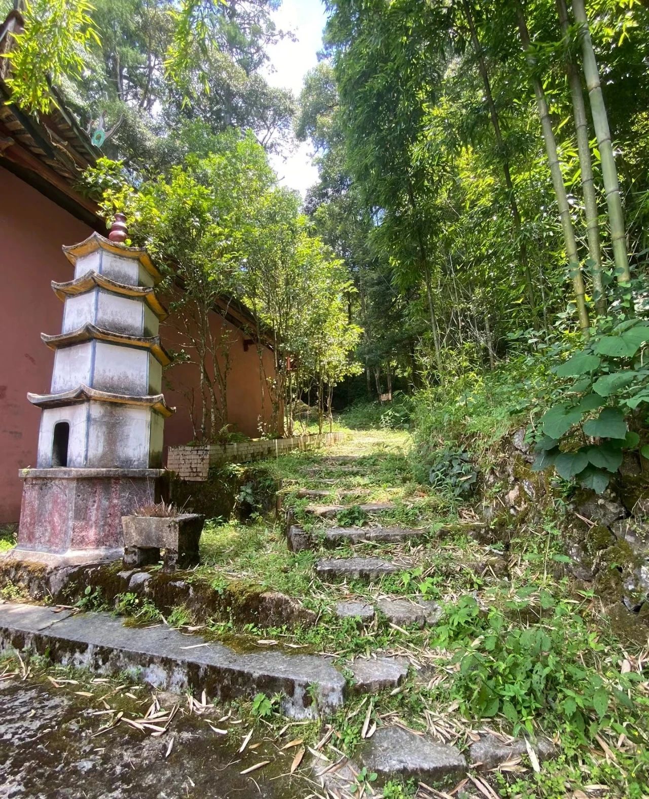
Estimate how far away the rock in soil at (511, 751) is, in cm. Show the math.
Edge pixels: (469, 758), (552, 742)
Actual size: about 28.5 cm
Size in pixels = sqrt((552 - 469)^2 + (758 - 742)^2) = 85 px
Focal length: about 390 px
Depth = focal length * actual size / size in pixels = 390 * 28.5 / 85 = 130.8 cm
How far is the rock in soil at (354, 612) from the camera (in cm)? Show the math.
Edge pixels: (334, 607), (374, 614)
Actual size: about 20.3 cm
Size in pixels = sqrt((374 - 334)^2 + (614 - 607)^2) = 41 px
Depth = focal length * actual size / size in pixels = 390 * 20.3 / 41 = 193.1 cm
